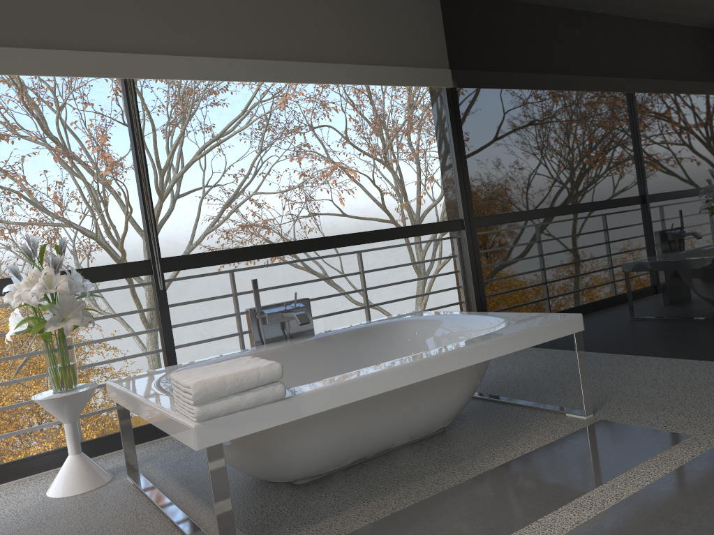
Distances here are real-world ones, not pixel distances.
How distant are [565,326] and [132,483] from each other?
87.2 inches

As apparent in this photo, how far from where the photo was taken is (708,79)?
3.49 meters

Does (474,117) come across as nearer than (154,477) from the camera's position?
No

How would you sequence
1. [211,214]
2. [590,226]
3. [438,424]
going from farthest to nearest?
[211,214] → [590,226] → [438,424]

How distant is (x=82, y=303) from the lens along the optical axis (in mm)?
3009

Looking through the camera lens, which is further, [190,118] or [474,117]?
[190,118]

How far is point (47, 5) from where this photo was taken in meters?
3.50

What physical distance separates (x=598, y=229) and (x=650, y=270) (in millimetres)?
447

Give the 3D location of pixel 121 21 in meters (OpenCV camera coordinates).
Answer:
(-1.42, -1.49, 3.72)

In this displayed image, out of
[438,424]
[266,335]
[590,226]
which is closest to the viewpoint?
[438,424]

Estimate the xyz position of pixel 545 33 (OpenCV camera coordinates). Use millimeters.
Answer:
(1325, -1645, 4337)

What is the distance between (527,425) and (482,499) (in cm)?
83

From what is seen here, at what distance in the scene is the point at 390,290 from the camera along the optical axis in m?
6.53

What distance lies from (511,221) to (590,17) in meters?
1.54

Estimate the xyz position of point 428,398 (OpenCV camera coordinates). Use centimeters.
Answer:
(32, 59, 280)

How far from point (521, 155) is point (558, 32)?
890 millimetres

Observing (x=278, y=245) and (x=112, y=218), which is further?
(x=112, y=218)

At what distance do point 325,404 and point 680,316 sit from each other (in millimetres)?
2656

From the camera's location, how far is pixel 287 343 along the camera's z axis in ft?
11.3

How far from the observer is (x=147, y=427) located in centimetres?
372

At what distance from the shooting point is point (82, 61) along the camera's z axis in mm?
3576

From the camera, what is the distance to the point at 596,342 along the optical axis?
4.35 metres

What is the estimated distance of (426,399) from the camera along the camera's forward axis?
279 cm
